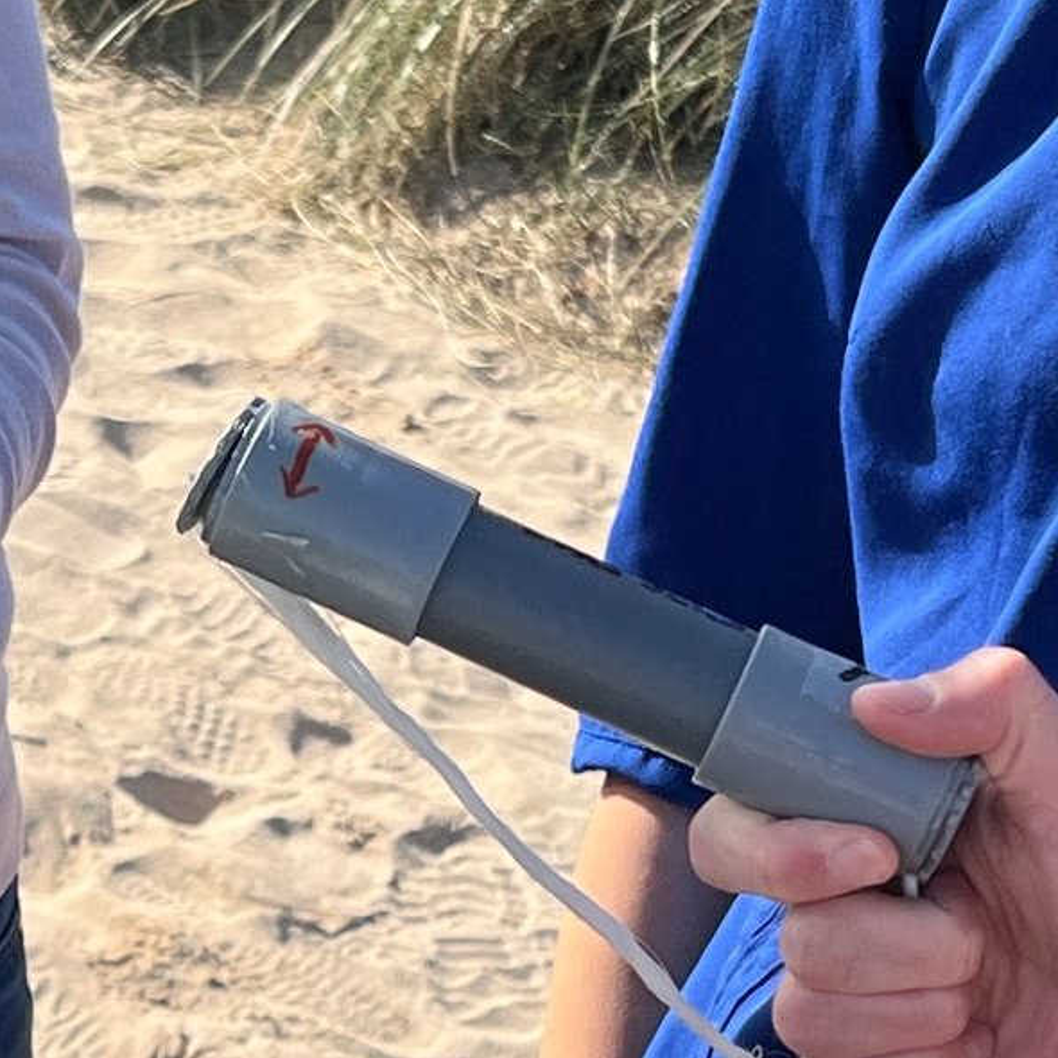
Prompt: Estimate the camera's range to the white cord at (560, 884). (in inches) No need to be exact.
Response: 38 inches

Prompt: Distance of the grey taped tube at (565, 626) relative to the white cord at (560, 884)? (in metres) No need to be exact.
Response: 0.11 metres

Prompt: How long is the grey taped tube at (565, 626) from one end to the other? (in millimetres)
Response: 193 millimetres

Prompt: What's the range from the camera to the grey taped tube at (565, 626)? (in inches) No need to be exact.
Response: 34 inches

